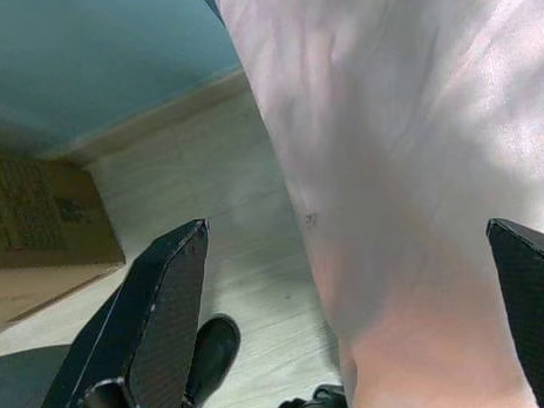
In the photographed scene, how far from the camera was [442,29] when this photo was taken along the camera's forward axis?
6.02 inches

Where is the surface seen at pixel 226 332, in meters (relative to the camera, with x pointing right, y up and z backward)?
(-0.065, -0.186, -0.705)

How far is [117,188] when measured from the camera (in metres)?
0.800

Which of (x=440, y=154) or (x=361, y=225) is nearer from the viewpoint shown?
(x=440, y=154)

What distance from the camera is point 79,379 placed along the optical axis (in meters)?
0.070

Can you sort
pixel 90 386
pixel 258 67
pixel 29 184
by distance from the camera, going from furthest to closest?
pixel 29 184, pixel 258 67, pixel 90 386

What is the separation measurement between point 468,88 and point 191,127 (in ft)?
2.183

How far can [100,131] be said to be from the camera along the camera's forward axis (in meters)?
0.741

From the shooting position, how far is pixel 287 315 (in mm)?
694

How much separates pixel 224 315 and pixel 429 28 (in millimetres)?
622

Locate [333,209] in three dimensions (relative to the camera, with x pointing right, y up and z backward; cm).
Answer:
(2.9, -0.2, -22.0)

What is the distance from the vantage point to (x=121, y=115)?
722mm

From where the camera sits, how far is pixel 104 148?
30.74 inches

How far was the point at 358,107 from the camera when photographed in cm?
19.7

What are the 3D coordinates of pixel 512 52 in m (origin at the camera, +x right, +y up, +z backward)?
(0.072, 0.045, -0.133)

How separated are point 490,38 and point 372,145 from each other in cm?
6.3

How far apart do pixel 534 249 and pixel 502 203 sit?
46 millimetres

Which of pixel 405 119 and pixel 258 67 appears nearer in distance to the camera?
pixel 405 119

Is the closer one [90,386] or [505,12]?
[90,386]

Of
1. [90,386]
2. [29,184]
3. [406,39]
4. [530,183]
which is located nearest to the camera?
[90,386]

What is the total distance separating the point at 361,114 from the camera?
194 millimetres

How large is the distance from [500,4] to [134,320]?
137 millimetres

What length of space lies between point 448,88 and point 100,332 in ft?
0.414
